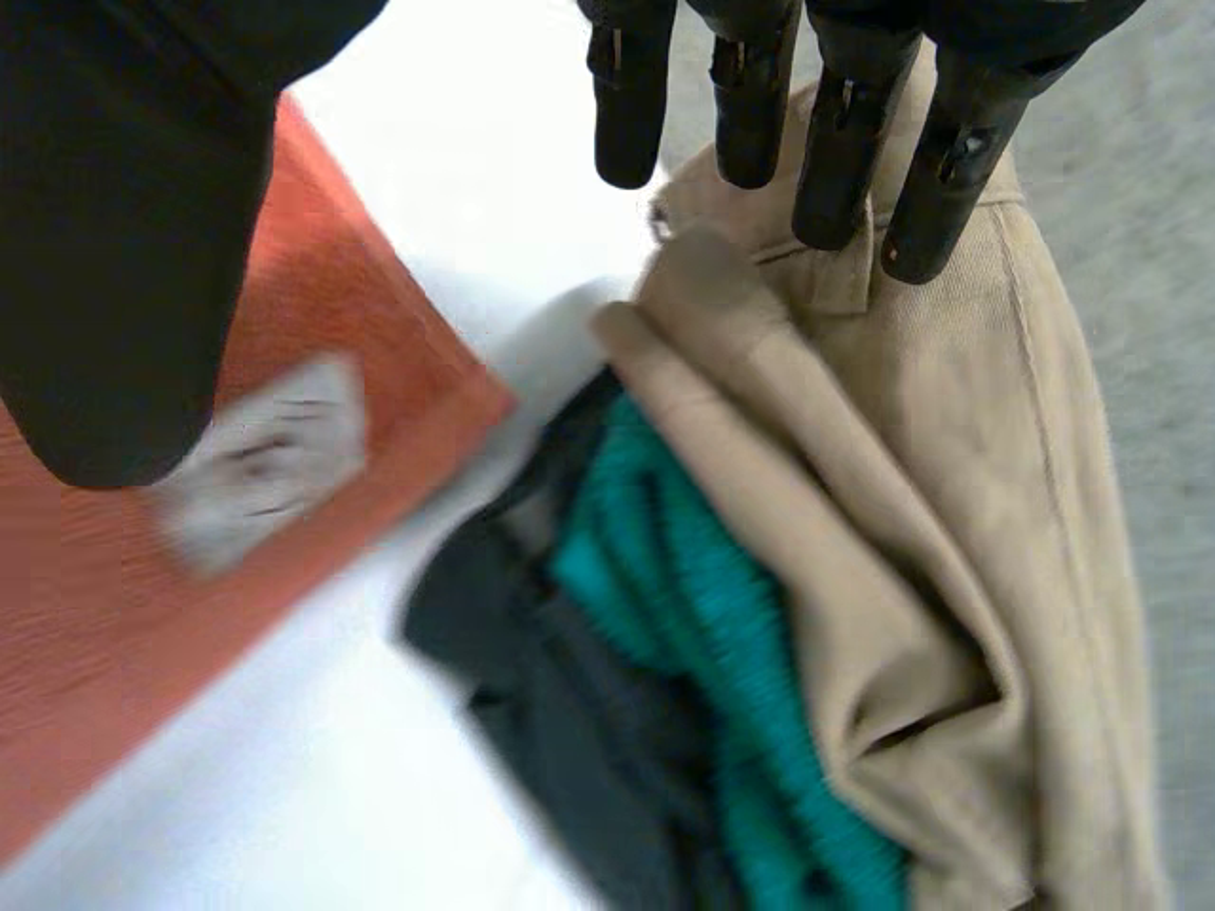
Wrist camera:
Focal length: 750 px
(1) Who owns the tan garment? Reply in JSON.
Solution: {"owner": null, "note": "The photo can't show who owns it."}
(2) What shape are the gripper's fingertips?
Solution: They are long and narrow with rounded ends.
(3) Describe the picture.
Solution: A black robotic hand hovers over crumpled tan, teal and dark fabrics, beside a red item with a white patch on a white surface.
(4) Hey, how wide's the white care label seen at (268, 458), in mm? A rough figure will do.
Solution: 34 mm
